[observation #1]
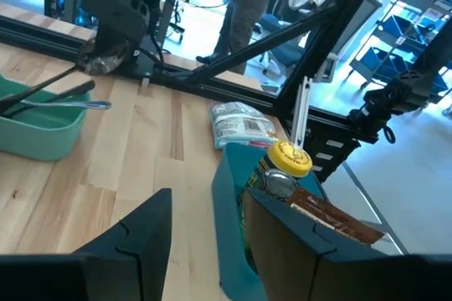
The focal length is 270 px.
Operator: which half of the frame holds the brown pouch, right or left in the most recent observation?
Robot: Right
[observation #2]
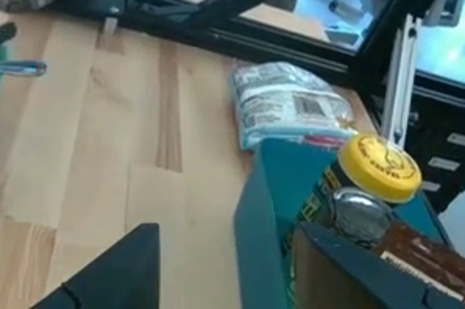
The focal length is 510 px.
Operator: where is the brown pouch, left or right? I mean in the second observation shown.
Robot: Right
